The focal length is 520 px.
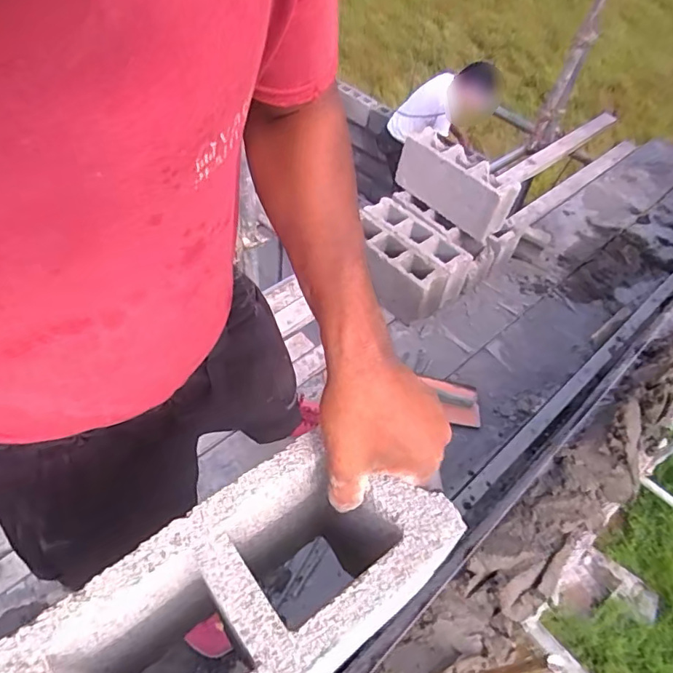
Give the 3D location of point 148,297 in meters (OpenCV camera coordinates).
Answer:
(-0.126, -0.026, 0.343)

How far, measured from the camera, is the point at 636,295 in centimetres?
201.6

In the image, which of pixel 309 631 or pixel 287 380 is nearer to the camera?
pixel 309 631

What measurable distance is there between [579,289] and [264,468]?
6.479ft

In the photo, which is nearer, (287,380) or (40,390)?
(40,390)

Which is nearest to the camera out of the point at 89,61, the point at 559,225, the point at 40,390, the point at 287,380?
the point at 89,61

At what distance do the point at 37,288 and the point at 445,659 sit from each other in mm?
652

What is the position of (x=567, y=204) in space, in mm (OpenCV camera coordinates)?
(1050, -603, 2360)

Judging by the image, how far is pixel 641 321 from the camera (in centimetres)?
185.1

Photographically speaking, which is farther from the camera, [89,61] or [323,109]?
[323,109]

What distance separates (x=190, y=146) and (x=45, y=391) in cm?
20.5

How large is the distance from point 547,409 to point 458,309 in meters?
0.483

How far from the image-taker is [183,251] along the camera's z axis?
0.335 metres

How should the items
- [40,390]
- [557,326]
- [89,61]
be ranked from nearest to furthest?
1. [89,61]
2. [40,390]
3. [557,326]

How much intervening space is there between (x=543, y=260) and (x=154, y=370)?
1.958 meters

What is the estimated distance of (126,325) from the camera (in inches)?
13.59

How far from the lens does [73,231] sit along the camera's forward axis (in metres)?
0.243

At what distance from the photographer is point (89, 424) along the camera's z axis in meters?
0.412

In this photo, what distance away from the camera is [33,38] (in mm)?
165

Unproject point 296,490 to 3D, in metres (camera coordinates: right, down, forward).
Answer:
(-0.030, 0.114, 0.382)

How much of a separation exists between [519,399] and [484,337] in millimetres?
277

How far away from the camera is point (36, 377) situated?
33.2cm

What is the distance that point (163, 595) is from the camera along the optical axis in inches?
13.73
